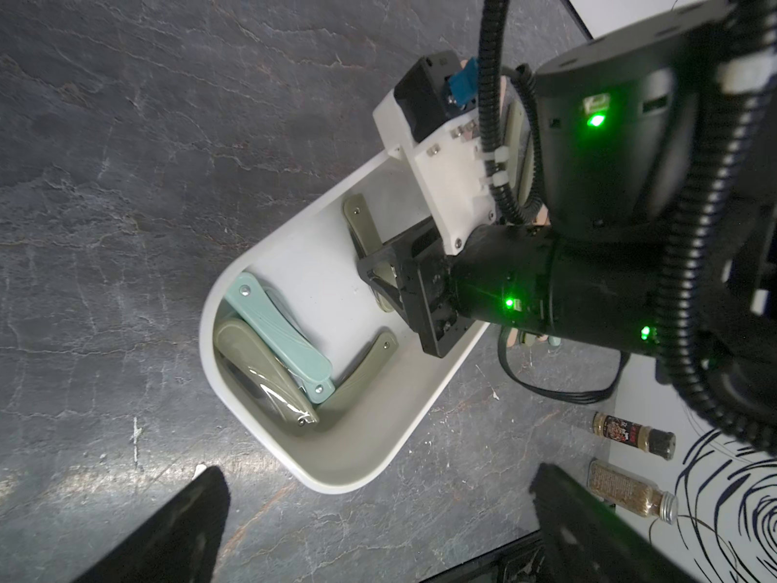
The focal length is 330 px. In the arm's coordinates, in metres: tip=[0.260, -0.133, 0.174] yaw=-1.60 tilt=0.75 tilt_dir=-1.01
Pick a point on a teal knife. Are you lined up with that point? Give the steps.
Teal knife: at (278, 338)
Where the gripper would land if lowered vertically: (242, 364)
Gap right in the picture ≈ 0.024 m
Gap up in the picture ≈ 0.013 m
Picture right, in the arm's axes = (cos(yaw), sin(yaw)) = (cos(-1.60), sin(-1.60)) = (-0.029, -1.000)
Picture up, in the arm's axes = (-sin(yaw), cos(yaw)) = (1.000, -0.029)
Move = gap right × picture right + gap up × picture up = 0.024 × (-0.029, -1.000) + 0.013 × (1.000, -0.029) = (0.012, -0.024) m
Target = tip + move = (0.260, -0.133) + (0.012, -0.024) = (0.272, -0.157) m
Distance to move = √(0.012² + (-0.024)²) = 0.027 m
Lined up (within 0.02 m)? 0.027 ≥ 0.02, so no
